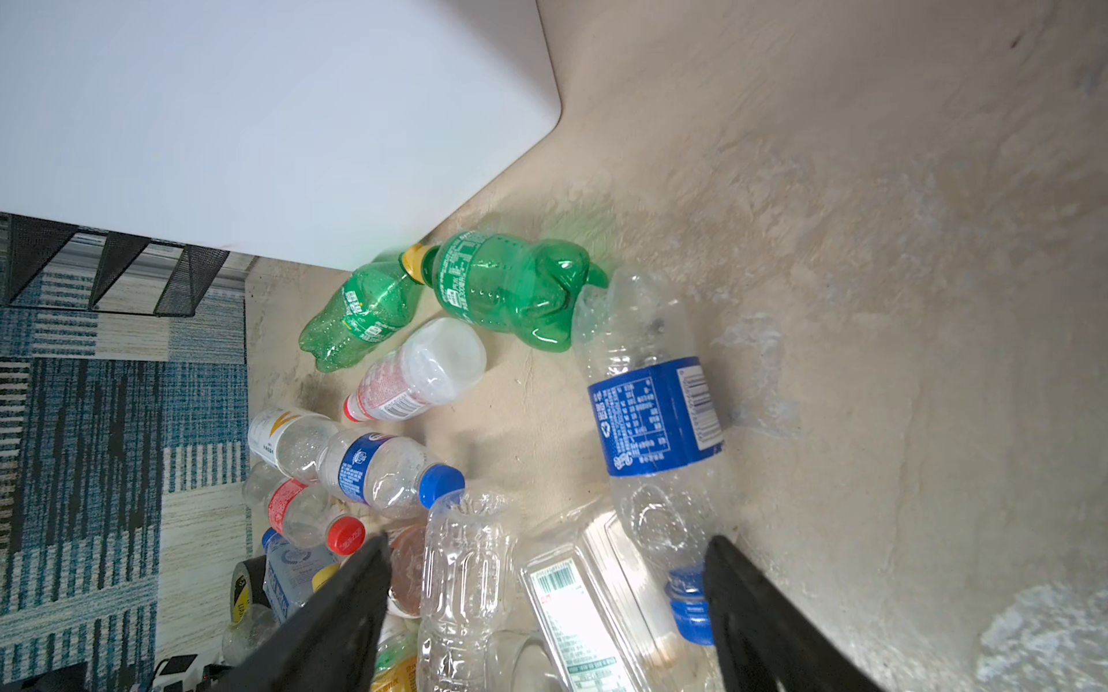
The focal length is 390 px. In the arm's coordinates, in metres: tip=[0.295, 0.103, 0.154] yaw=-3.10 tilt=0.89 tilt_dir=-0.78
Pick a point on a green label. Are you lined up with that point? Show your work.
Green label: pixel (459, 253)
Going straight down, the gripper lands at: (679, 495)
Offset right in the picture ≈ -0.130 m
Offset up in the picture ≈ 0.123 m
Picture right, in the arm's axes = (cos(yaw), sin(yaw)) = (cos(-3.10), sin(-3.10)) = (-0.999, -0.042)
Picture up, in the arm's axes = (-sin(yaw), cos(yaw)) = (0.042, -0.999)
Move = offset right × picture right + offset up × picture up = -0.130 × (-0.999, -0.042) + 0.123 × (0.042, -0.999) = (0.135, -0.117) m
Target = tip + move = (0.295, 0.103) + (0.135, -0.117) = (0.430, -0.014) m
Distance to move = √(0.135² + (-0.117)²) = 0.179 m
Lined up (within 0.02 m)? 0.179 ≥ 0.02, so no
